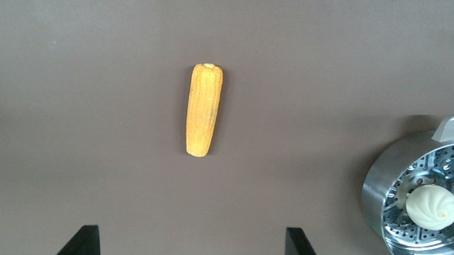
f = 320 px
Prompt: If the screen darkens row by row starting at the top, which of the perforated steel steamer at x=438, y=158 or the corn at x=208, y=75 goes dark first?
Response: the corn

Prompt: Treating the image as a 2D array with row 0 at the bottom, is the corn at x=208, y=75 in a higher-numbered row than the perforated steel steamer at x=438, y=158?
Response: yes

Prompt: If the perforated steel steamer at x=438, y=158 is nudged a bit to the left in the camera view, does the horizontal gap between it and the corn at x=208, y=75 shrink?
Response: yes

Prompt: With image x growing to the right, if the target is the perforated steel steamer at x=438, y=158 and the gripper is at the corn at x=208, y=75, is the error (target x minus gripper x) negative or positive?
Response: positive

